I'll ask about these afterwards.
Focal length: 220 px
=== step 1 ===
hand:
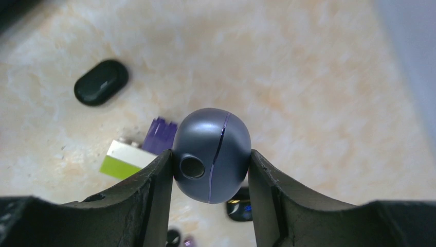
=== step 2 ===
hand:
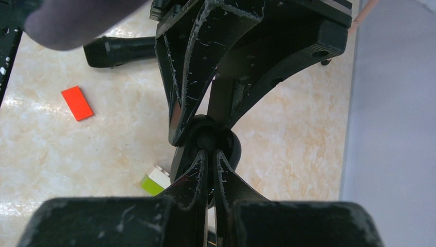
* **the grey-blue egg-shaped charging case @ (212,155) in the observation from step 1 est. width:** 1.8 inches
